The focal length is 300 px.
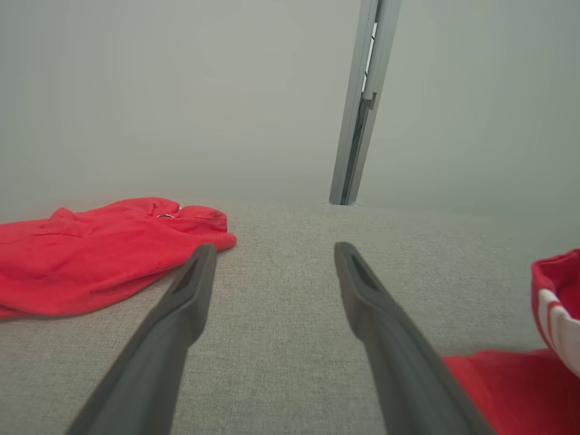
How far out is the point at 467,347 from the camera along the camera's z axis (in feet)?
0.73

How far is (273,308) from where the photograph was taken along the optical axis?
242 mm

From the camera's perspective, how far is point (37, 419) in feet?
0.51

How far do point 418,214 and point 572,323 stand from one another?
30.7cm

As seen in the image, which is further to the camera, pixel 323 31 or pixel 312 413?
pixel 323 31

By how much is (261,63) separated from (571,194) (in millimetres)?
816

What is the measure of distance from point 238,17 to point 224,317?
1.903ft

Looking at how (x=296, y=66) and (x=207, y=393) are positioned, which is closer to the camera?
(x=207, y=393)

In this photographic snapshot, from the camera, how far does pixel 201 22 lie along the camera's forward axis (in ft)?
1.90

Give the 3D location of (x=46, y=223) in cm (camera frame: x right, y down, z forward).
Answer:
(-24.5, 0.6, 28.5)

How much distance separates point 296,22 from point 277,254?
49.5cm

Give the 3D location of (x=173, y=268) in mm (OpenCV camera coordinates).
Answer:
(-109, 48, 272)

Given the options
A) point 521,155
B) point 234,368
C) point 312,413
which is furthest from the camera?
point 521,155

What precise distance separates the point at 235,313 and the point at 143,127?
0.60 metres

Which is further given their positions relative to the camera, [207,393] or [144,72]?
[144,72]

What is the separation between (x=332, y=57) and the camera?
60.8 cm

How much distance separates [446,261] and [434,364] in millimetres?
295

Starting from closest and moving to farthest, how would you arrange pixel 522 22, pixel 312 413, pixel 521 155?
1. pixel 312 413
2. pixel 522 22
3. pixel 521 155

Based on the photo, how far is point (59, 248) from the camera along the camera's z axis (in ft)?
0.79

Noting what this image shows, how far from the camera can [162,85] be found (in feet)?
2.07

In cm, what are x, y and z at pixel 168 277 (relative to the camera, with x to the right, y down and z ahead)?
(-11.1, 5.5, 26.6)

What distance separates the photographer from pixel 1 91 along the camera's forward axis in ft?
2.08

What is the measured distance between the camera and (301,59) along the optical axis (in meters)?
0.61
